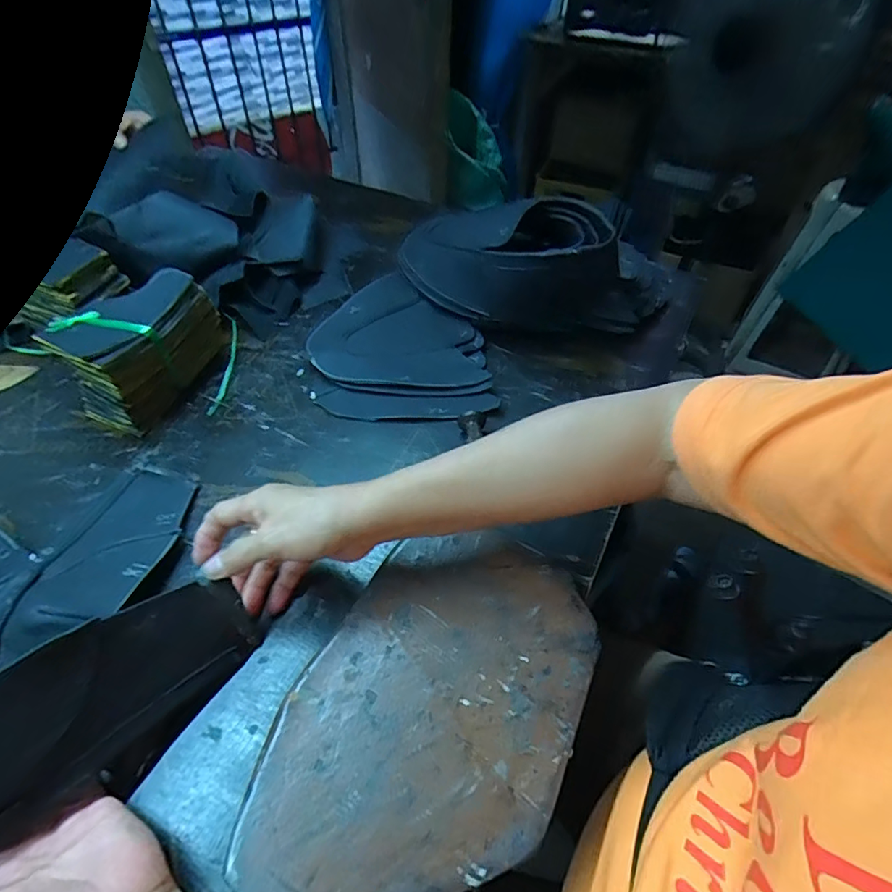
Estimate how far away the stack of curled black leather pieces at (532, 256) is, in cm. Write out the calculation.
Edges: (400, 270), (667, 275)
Actual size ≈ 33.4 cm
Size in the image = √((667 - 400)² + (275 - 270)²) = 267 px
Focal length ≈ 500 px
Distance = focal length · actual size / size in the image = 500 · 33.4 / 267 = 62.5 cm
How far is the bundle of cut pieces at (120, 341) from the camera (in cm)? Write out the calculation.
Edges: (82, 408), (220, 315)
Actual size ≈ 17.4 cm
Size in the image = √((220 - 82)² + (408 - 315)²) = 166 px
Distance = focal length · actual size / size in the image = 500 · 17.4 / 166 = 52.4 cm
